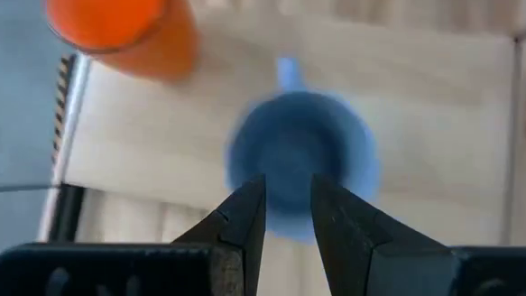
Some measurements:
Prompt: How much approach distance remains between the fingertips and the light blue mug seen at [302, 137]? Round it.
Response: Estimated 7 cm.

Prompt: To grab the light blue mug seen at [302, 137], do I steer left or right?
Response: The answer is right.

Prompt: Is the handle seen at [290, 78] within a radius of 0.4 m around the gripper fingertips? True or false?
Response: True

